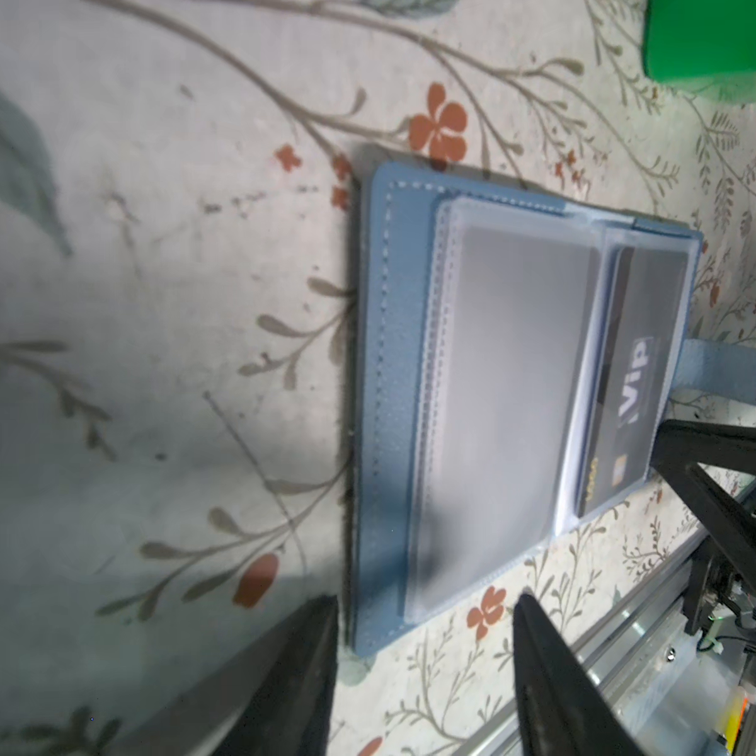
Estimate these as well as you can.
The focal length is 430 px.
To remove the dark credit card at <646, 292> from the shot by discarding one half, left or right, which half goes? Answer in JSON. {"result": "right"}
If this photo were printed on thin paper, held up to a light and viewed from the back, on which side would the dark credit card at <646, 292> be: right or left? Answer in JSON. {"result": "left"}
